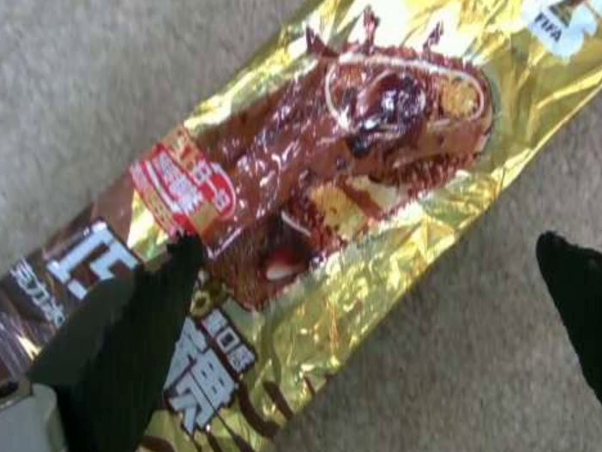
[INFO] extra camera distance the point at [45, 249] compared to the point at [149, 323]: 2 cm
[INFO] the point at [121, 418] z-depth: 8 cm
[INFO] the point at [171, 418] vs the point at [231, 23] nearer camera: the point at [171, 418]
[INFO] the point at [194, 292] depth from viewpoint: 11 cm
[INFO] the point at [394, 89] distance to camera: 12 cm
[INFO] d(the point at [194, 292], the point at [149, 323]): 2 cm
